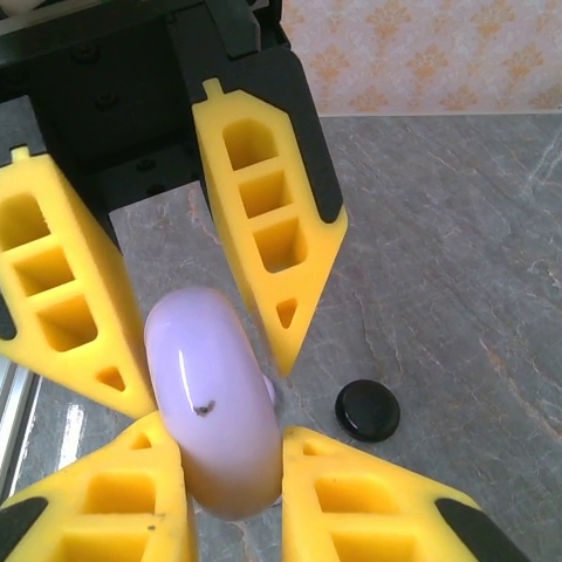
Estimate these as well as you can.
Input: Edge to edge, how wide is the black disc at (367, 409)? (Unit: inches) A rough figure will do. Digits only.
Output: 2
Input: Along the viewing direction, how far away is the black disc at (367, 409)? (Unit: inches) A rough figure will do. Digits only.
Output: 14
